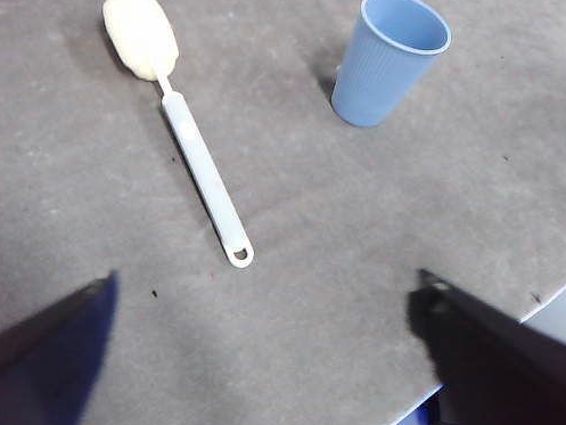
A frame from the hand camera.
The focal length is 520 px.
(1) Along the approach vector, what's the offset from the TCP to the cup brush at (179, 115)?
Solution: approx. 30.5 cm
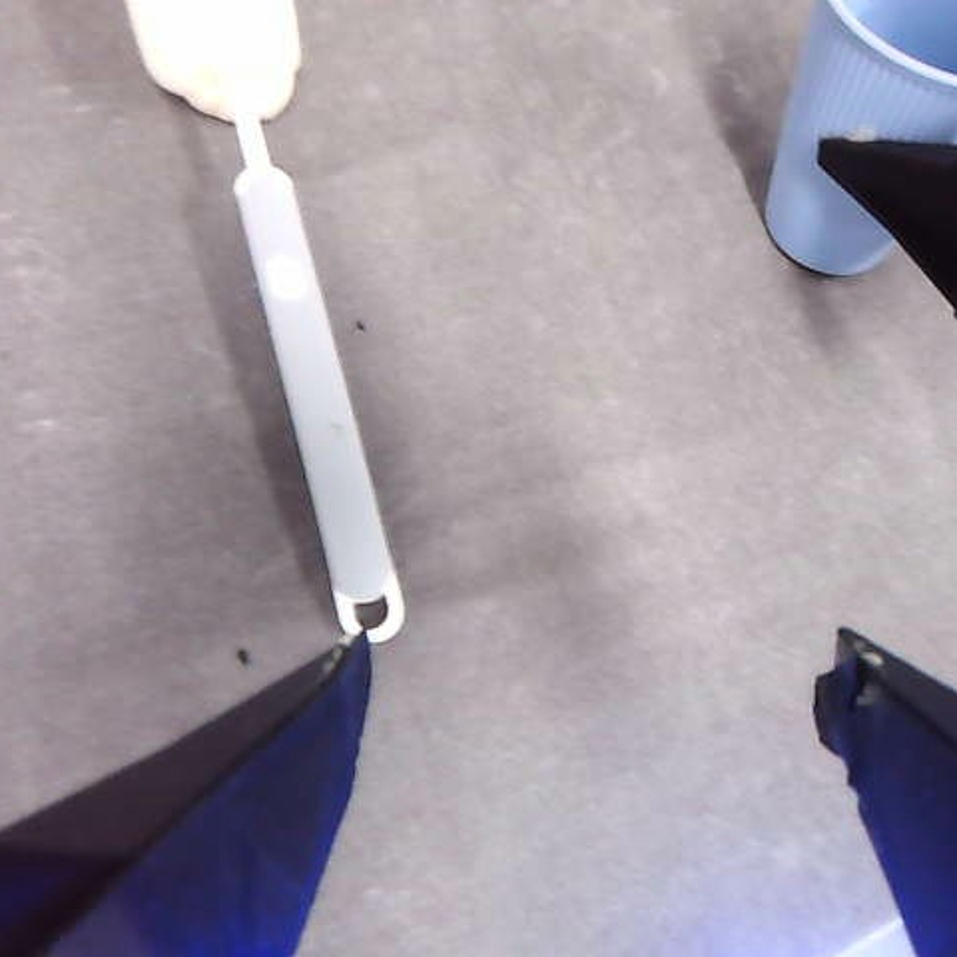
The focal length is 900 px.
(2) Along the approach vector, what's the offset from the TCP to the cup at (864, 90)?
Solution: approx. 21.2 cm
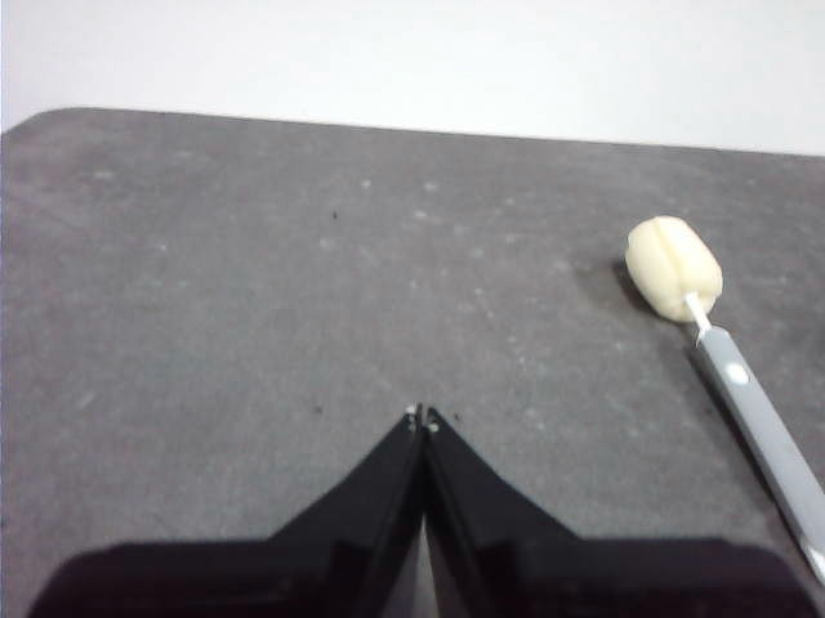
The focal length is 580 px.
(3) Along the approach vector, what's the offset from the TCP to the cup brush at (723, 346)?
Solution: approx. 20.4 cm
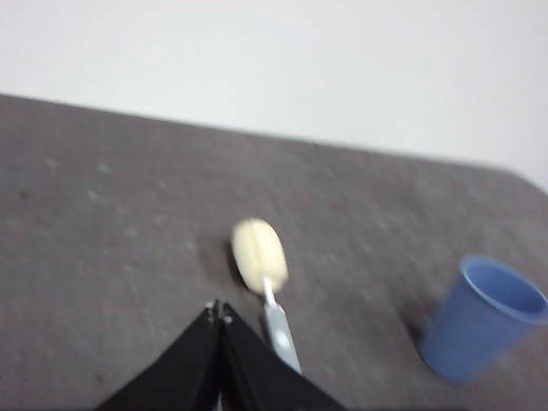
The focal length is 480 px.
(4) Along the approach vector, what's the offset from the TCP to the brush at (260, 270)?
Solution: approx. 32.1 cm
